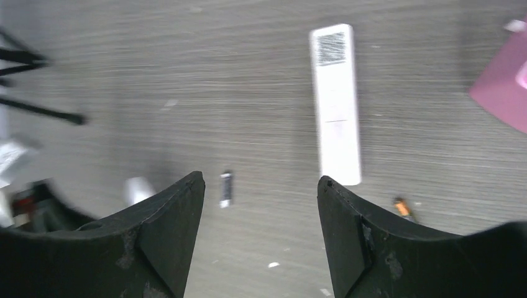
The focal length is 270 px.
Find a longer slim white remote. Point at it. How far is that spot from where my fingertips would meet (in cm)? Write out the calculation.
Where the fingertips would meet: pixel (259, 180), depth ≈ 14.9 cm
Longer slim white remote: pixel (332, 38), depth ≈ 24.7 cm
Forward = object depth - fingertip depth = 24.7 - 14.9 = 9.8 cm
Right of the fingertips ≈ 6.5 cm
Down from the fingertips ≈ -11.9 cm
Distance = √(forward² + right² + down²) = √(9.8² + 6.5² + (-11.9)²) = 16.7 cm
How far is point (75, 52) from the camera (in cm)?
42.0
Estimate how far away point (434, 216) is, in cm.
24.6
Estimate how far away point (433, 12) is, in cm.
23.1
